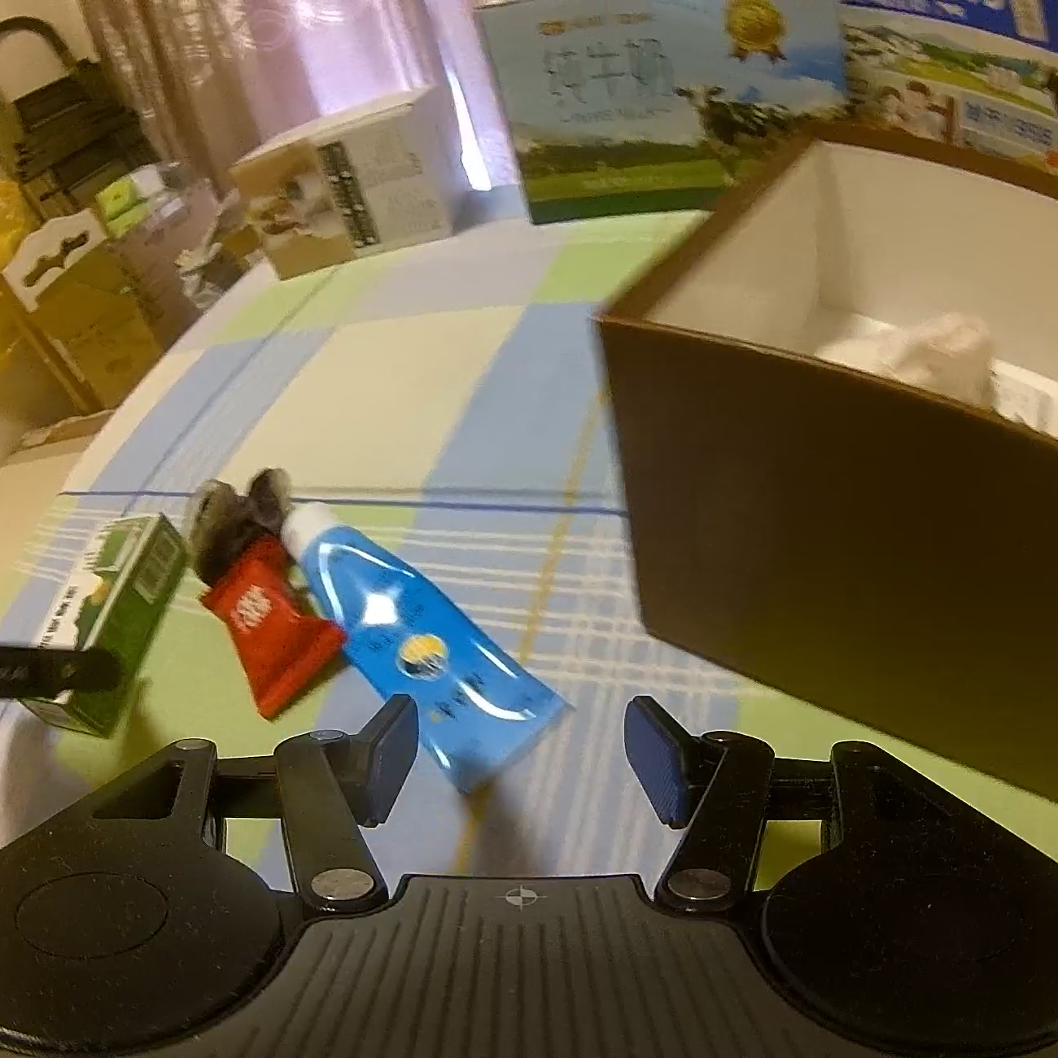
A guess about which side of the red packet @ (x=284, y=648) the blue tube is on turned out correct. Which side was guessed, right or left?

Right

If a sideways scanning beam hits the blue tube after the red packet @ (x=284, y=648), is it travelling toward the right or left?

Right

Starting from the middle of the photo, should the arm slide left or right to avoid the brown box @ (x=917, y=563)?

Left

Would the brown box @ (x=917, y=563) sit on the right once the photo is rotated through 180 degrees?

No

